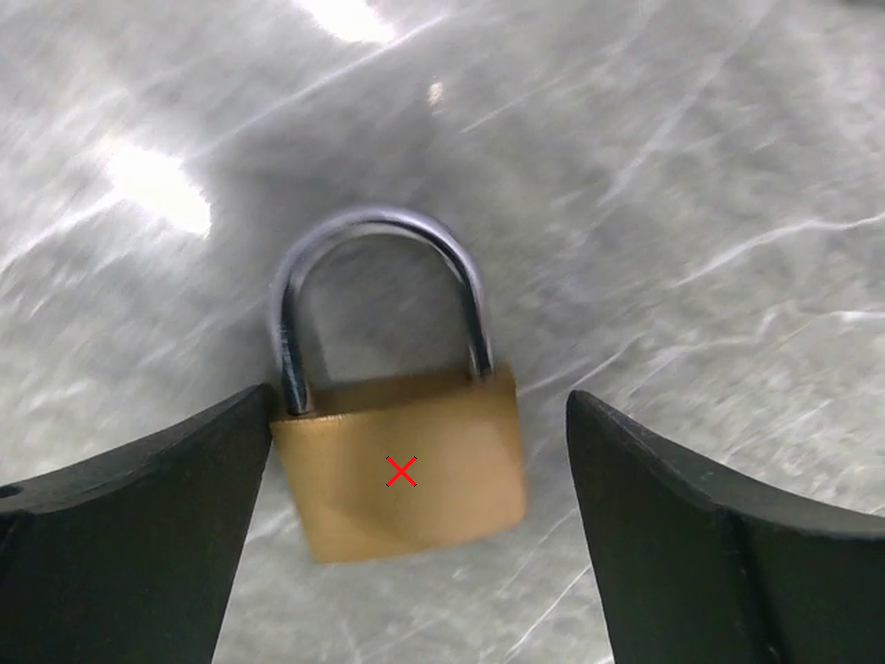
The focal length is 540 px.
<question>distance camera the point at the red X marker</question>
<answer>~14.8 cm.</answer>
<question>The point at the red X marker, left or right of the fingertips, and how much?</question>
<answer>Left by 0.5 cm.</answer>
